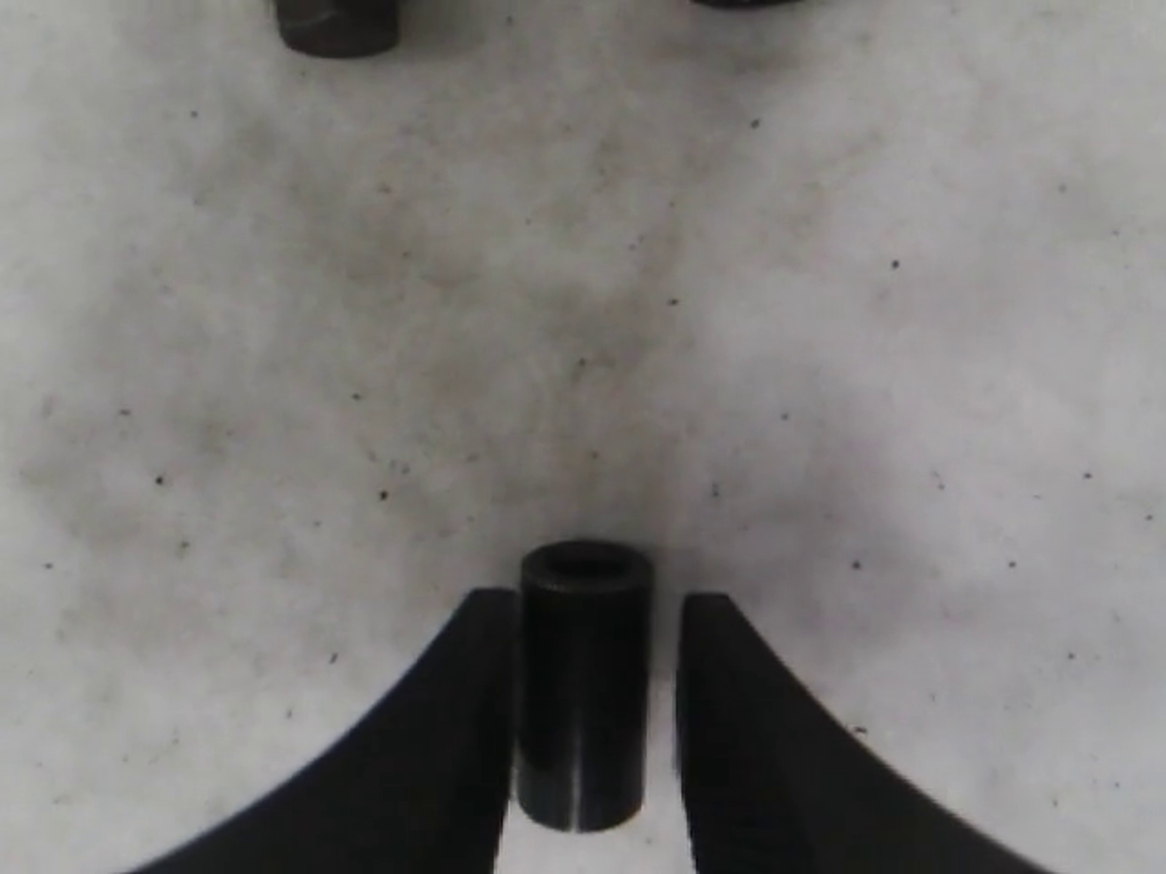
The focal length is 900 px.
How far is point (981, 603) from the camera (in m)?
0.13
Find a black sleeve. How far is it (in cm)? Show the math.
Pixel: (585, 731)
Edges: (577, 831), (588, 540)
Size in pixels = sqrt((588 - 577)**2 + (831 - 540)**2) = 291 px
Real size ~ 3.7 cm
Distance = focal length * real size / size in pixels = 900 * 3.7 / 291 = 11.4 cm
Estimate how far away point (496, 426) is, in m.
0.12
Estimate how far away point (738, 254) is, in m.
0.12
